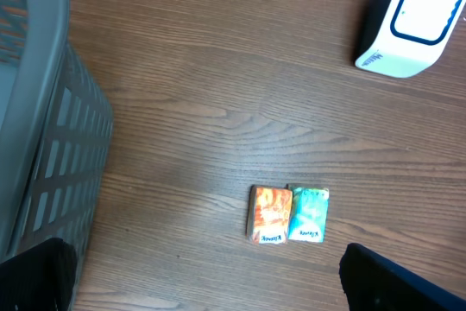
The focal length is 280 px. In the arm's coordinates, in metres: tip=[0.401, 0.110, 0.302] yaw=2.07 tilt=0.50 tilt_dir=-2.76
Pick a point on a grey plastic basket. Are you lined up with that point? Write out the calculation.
Grey plastic basket: pixel (20, 109)
Going straight down, the gripper lands at: (191, 189)
Offset right in the picture ≈ -0.075 m
Offset up in the picture ≈ 0.053 m
Picture right, in the arm's axes = (cos(yaw), sin(yaw)) = (cos(2.07), sin(2.07)) = (-0.479, 0.878)
Picture up, in the arm's axes = (-sin(yaw), cos(yaw)) = (-0.878, -0.479)
Move = offset right × picture right + offset up × picture up = -0.075 × (-0.479, 0.878) + 0.053 × (-0.878, -0.479) = (-0.011, -0.091) m
Target = tip + move = (0.401, 0.110) + (-0.011, -0.091) = (0.390, 0.019) m
Length of the move = √((-0.011)² + (-0.091)²) = 0.092 m
Lined up (within 0.02 m)? 0.092 ≥ 0.02, so no
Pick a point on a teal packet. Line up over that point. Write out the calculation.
Teal packet: pixel (310, 203)
Going straight down, the gripper lands at: (191, 189)
Offset right in the picture ≈ 0.160 m
Offset up in the picture ≈ -0.016 m
Picture right, in the arm's axes = (cos(yaw), sin(yaw)) = (cos(2.07), sin(2.07)) = (-0.479, 0.878)
Picture up, in the arm's axes = (-sin(yaw), cos(yaw)) = (-0.878, -0.479)
Move = offset right × picture right + offset up × picture up = 0.160 × (-0.479, 0.878) + (-0.016) × (-0.878, -0.479) = (-0.063, 0.148) m
Target = tip + move = (0.401, 0.110) + (-0.063, 0.148) = (0.338, 0.258) m
Length of the move = √((-0.063)² + 0.148²) = 0.161 m
Already lined up (within 0.02 m)? 0.161 ≥ 0.02, so no
